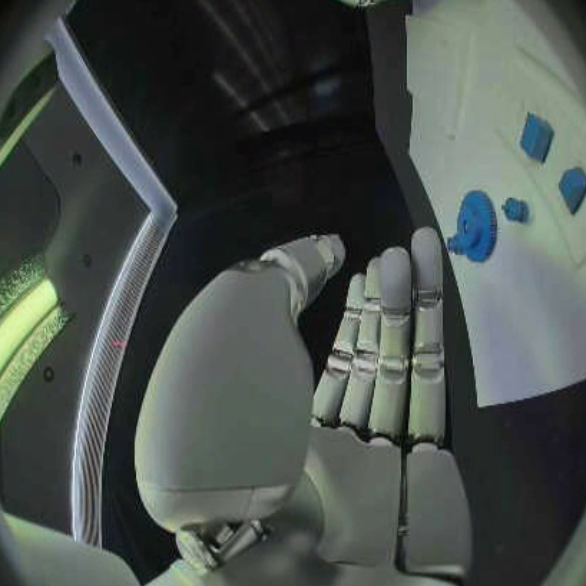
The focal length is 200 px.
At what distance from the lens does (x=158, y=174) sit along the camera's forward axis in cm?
143.9

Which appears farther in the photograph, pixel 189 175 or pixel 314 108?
pixel 189 175

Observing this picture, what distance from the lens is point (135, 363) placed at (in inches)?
44.05

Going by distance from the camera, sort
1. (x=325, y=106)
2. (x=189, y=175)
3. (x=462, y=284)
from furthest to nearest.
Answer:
1. (x=189, y=175)
2. (x=325, y=106)
3. (x=462, y=284)

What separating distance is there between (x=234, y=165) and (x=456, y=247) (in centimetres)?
153.9

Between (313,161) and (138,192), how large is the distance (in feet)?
5.10

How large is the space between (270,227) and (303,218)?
18.9 centimetres

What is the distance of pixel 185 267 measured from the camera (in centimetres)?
122.7

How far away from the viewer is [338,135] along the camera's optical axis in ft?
3.60

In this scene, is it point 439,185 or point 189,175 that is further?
point 189,175

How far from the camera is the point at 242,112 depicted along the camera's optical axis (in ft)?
3.54

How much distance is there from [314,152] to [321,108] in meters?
0.25

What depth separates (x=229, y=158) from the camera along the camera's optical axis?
1.32 meters

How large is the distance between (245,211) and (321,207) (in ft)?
1.62

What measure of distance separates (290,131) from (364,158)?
502 millimetres

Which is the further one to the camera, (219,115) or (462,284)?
(219,115)

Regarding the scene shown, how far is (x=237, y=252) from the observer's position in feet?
3.54

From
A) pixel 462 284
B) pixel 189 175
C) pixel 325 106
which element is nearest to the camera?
pixel 462 284

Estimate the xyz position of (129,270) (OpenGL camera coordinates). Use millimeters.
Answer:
(-1326, 175, -1259)

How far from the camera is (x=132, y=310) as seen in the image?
49.50 inches

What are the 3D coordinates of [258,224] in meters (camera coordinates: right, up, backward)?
(-0.199, 0.322, -1.102)

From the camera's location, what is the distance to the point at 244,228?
1.13m

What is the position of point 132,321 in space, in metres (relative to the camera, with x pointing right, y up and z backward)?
(-1.295, -0.158, -1.251)
